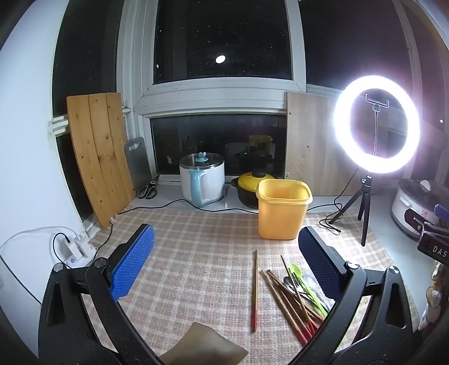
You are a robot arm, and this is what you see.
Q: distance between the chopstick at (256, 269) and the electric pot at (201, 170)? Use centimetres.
34.7 cm

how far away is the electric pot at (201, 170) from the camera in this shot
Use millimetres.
564 mm

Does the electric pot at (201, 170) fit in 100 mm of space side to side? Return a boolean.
false

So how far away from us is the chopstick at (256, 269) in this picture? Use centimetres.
36.0 cm

